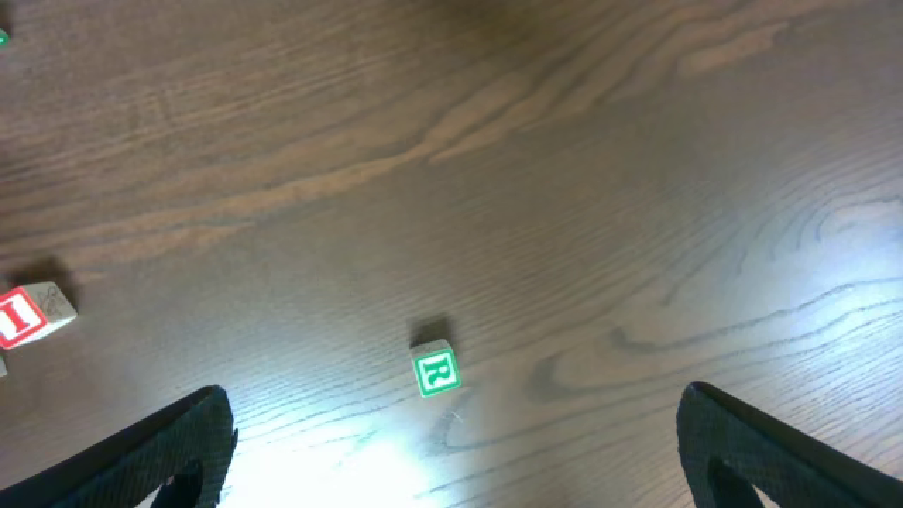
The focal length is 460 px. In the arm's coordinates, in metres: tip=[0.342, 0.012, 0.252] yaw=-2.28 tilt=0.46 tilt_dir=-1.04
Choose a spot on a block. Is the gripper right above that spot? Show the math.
Block: pixel (438, 373)
Where the gripper would land: (394, 298)
Error right in the image ~ 0.031 m
Error up in the image ~ -0.051 m
Image right, in the arm's axes = (cos(yaw), sin(yaw)) = (cos(-2.28), sin(-2.28)) = (-0.651, -0.759)
Image up, in the arm's axes = (-sin(yaw), cos(yaw)) = (0.759, -0.651)
Move = error right * image right + error up * image up = 0.031 * (-0.651, -0.759) + (-0.051) * (0.759, -0.651) = (-0.059, 0.010) m
Target = tip + move = (0.342, 0.012) + (-0.059, 0.010) = (0.283, 0.022) m
Distance to move = sqrt((-0.059)**2 + 0.010**2) = 0.060 m
Lined up (within 0.02 m)? 0.060 >= 0.02, so no
